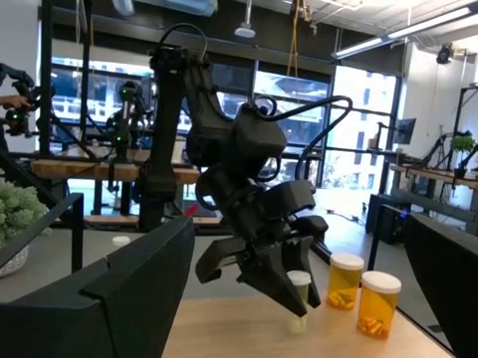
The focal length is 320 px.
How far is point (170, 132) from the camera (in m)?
0.616
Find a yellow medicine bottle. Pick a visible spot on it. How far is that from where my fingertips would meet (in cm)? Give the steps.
Where the fingertips would meet: pixel (308, 234), depth ≈ 10.9 cm
Yellow medicine bottle: pixel (348, 264), depth ≈ 43.0 cm
Ahead = object depth - fingertip depth = 43.0 - 10.9 = 32.1 cm
Right of the fingertips ≈ 8.4 cm
Down from the fingertips ≈ 9.5 cm
Straight-line distance = sqrt(ahead^2 + right^2 + down^2) = sqrt(32.1^2 + 8.4^2 + 9.5^2) = 34.5 cm
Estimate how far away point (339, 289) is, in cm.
43.9
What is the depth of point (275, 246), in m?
0.350
